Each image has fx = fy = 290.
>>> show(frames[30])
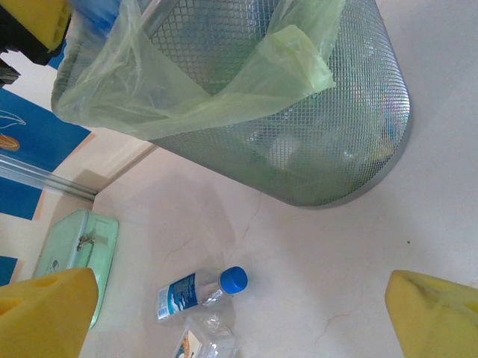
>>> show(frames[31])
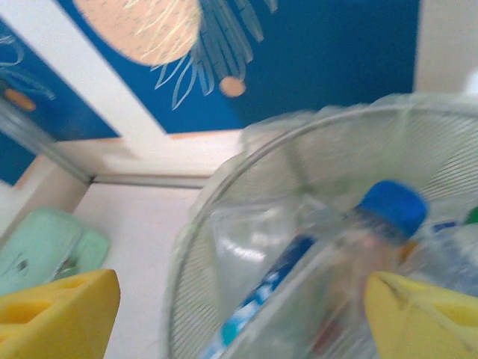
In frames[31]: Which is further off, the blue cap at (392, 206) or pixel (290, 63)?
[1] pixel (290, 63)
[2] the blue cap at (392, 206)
1
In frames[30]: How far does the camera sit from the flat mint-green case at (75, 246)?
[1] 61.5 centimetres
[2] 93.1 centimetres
1
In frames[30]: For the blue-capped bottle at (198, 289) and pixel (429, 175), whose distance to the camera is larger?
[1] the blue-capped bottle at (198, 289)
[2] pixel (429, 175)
1
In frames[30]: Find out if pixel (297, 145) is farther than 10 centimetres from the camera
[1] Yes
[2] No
1
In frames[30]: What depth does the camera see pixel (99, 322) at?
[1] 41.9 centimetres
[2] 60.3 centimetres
2
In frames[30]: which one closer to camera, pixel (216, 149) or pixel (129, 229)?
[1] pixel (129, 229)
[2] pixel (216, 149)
2
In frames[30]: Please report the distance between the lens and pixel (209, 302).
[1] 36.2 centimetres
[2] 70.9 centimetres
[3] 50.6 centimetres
1
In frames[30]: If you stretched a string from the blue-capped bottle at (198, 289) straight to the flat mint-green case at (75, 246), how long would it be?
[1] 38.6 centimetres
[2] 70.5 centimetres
1
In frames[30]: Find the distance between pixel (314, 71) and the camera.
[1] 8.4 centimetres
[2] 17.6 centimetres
2
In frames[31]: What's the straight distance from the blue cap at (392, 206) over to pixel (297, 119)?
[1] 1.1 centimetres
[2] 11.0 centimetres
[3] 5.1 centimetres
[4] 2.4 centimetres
2
